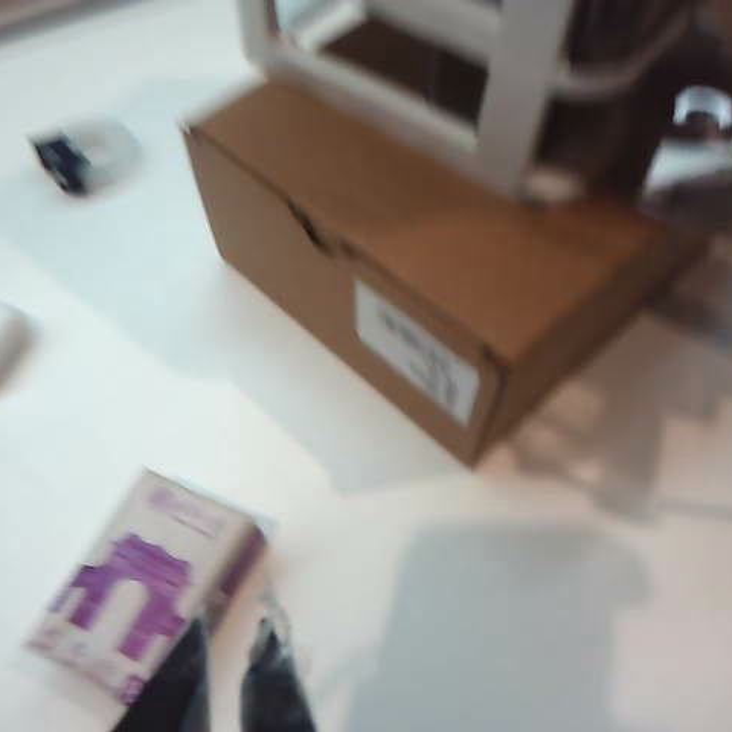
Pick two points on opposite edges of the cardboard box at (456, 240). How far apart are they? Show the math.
Actual size ≈ 18.1 cm
Edge pixels: (267, 79), (592, 356)
Size in pixels = √((592 - 267)² + (356 - 79)²) = 427 px
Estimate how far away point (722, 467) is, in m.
0.28
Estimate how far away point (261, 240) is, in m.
0.30
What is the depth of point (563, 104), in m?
0.23
